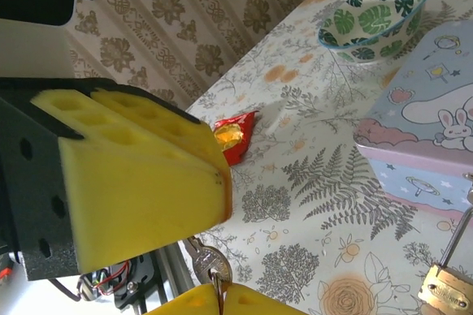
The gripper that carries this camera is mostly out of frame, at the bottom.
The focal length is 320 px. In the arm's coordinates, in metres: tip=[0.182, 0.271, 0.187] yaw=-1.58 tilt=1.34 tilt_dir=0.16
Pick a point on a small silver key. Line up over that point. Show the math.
Small silver key: pixel (213, 265)
Going straight down, the gripper lands at: (220, 301)
Gap right in the image ≈ 0.001 m
Gap up in the image ≈ 0.009 m
Image right, in the arm's axes = (cos(yaw), sin(yaw)) = (cos(-1.58), sin(-1.58)) = (-0.009, -1.000)
Image up, in the arm's axes = (-sin(yaw), cos(yaw)) = (1.000, -0.009)
Move = gap right * image right + gap up * image up = 0.001 * (-0.009, -1.000) + 0.009 * (1.000, -0.009) = (0.009, -0.001) m
New position = tip + move = (0.182, 0.271) + (0.009, -0.001) = (0.191, 0.270) m
Distance to move = sqrt(0.009^2 + (-0.001)^2) = 0.009 m
Lined up before moving (within 0.02 m)? 0.009 < 0.02, so yes
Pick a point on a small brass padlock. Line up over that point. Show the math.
Small brass padlock: pixel (449, 291)
Going straight down, the gripper lands at: (220, 301)
Gap right in the image ≈ 0.064 m
Gap up in the image ≈ 0.052 m
Image right, in the arm's axes = (cos(yaw), sin(yaw)) = (cos(-1.58), sin(-1.58)) = (-0.009, -1.000)
Image up, in the arm's axes = (-sin(yaw), cos(yaw)) = (1.000, -0.009)
Move = gap right * image right + gap up * image up = 0.064 * (-0.009, -1.000) + 0.052 * (1.000, -0.009) = (0.051, -0.064) m
New position = tip + move = (0.182, 0.271) + (0.051, -0.064) = (0.233, 0.207) m
Distance to move = sqrt(0.051^2 + (-0.064)^2) = 0.082 m
Lined up before moving (within 0.02 m)? 0.082 >= 0.02, so no
